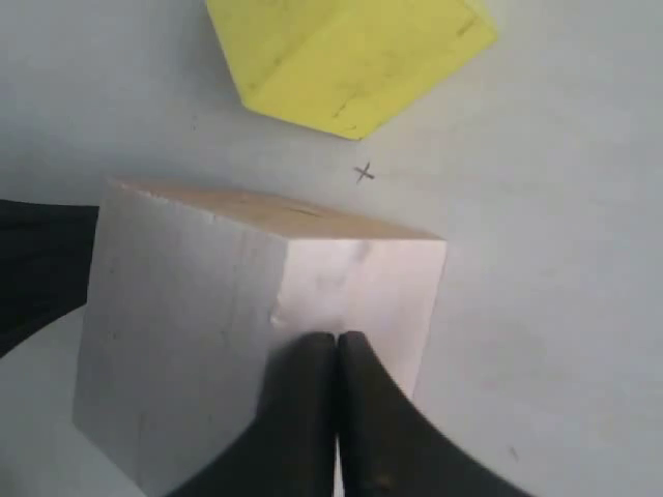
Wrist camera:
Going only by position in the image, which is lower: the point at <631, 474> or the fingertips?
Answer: The point at <631, 474>.
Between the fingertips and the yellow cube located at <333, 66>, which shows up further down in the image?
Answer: The fingertips.
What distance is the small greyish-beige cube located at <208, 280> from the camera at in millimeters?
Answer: Approximately 125 millimeters.
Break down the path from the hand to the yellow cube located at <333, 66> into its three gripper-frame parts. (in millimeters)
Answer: Left 0 millimeters / up 66 millimeters / forward 49 millimeters.
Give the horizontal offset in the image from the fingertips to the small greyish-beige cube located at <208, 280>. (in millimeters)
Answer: Left 31 millimeters.
